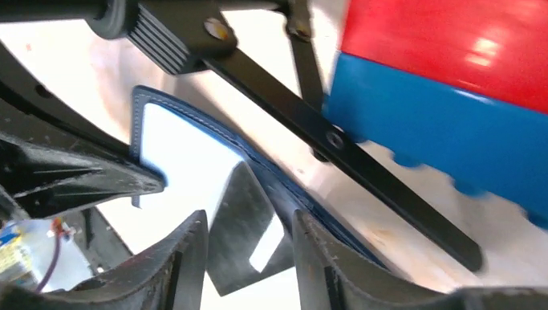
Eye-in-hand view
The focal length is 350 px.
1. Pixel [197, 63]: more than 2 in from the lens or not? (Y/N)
Y
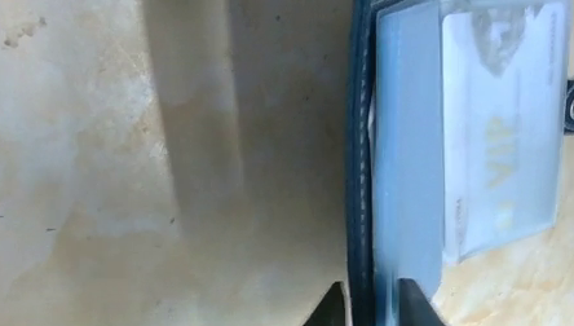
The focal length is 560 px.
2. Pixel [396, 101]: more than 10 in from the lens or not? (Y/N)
N
